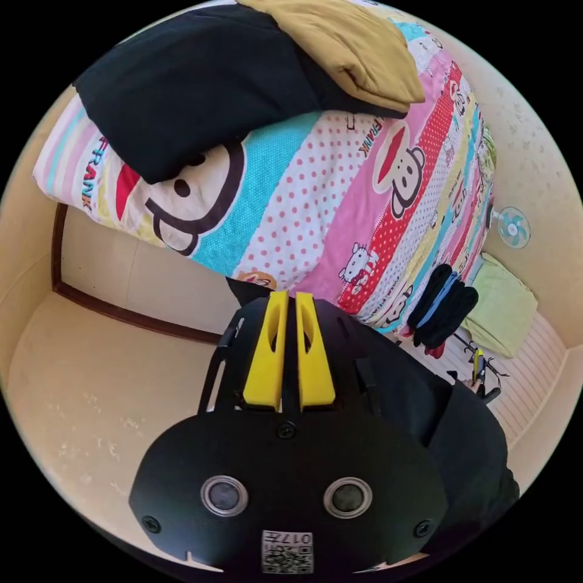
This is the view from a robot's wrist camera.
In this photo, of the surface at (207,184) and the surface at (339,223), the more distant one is the surface at (339,223).
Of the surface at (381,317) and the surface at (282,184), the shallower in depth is the surface at (282,184).
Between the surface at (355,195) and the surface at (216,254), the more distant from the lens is the surface at (355,195).
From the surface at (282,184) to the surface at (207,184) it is 108 mm.
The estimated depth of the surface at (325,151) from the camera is 222 mm.
